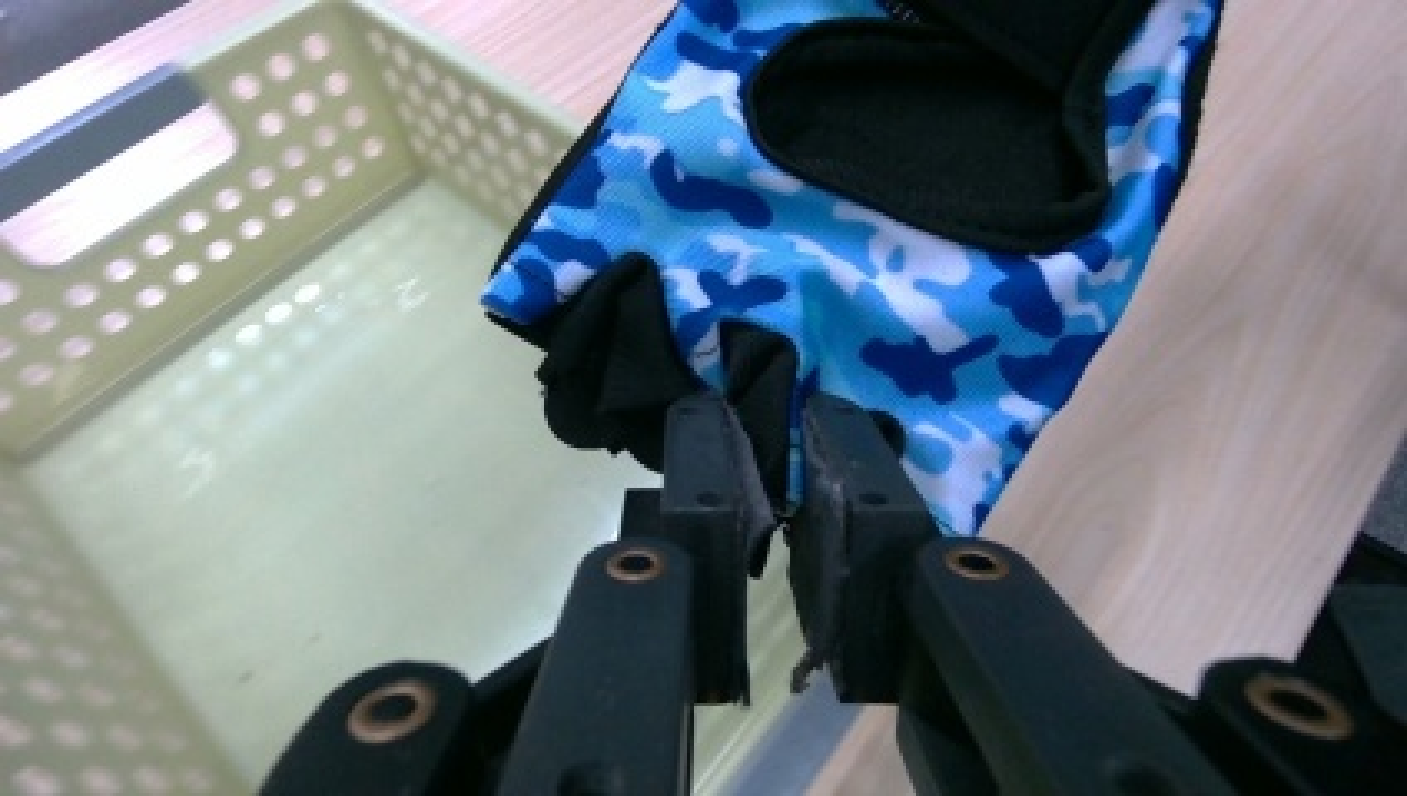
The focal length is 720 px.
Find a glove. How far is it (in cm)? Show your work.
Location: (897, 140)
Endpoints: (543, 193), (1139, 274)
Size in pixels = √((1139 − 543)² + (274 − 193)²) = 601 px
Real size ≈ 8.3 cm
Depth = focal length × real size ÷ size in pixels = 720 × 8.3 ÷ 601 = 9.9 cm
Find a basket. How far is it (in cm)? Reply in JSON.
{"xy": [306, 509], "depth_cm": 25.0}
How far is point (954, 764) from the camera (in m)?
0.058
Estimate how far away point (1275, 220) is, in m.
0.296
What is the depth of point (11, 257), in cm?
23.4
